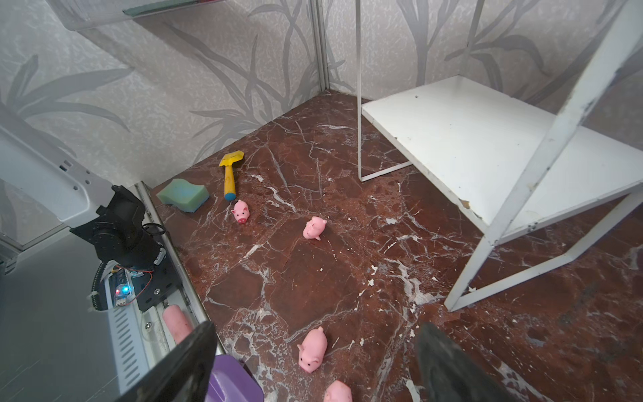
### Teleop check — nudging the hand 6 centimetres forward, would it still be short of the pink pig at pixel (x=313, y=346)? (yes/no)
Yes.

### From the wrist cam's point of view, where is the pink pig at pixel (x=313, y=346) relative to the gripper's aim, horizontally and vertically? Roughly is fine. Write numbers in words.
Right by zero centimetres, down by twenty centimetres.

